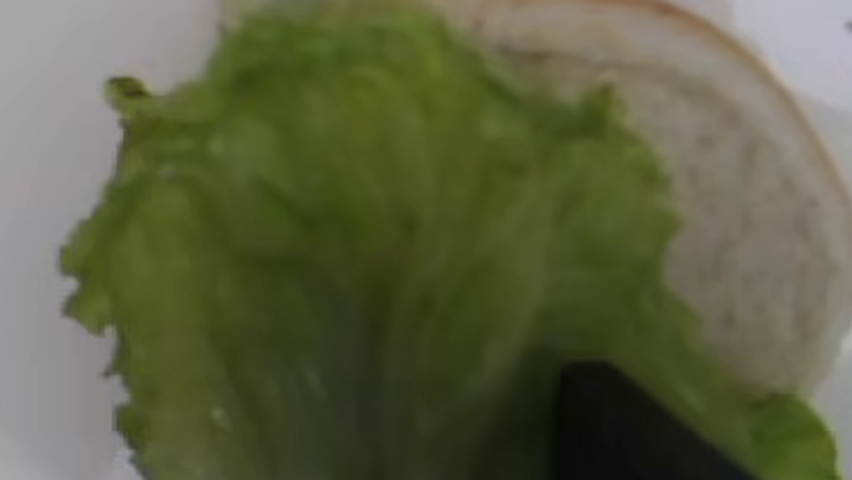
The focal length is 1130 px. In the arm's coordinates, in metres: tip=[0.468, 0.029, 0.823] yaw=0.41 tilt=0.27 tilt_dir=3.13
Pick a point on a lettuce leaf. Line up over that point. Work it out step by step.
Lettuce leaf: pixel (352, 245)
Where the gripper would land: (283, 416)
Gap right in the picture ≈ 0.007 m
Gap up in the picture ≈ 0.021 m
Picture right, in the arm's axes = (cos(yaw), sin(yaw)) = (cos(0.41), sin(0.41)) = (0.917, 0.399)
Picture up, in the arm's axes = (-sin(yaw), cos(yaw)) = (-0.399, 0.917)
Move = gap right · picture right + gap up · picture up = 0.007 · (0.917, 0.399) + 0.021 · (-0.399, 0.917) = (-0.002, 0.022) m
Target = tip + move = (0.468, 0.029) + (-0.002, 0.022) = (0.466, 0.051) m
Distance to move = √((-0.002)² + 0.022²) = 0.022 m
Lined up before moving (within 0.02 m)? 0.022 ≥ 0.02, so no
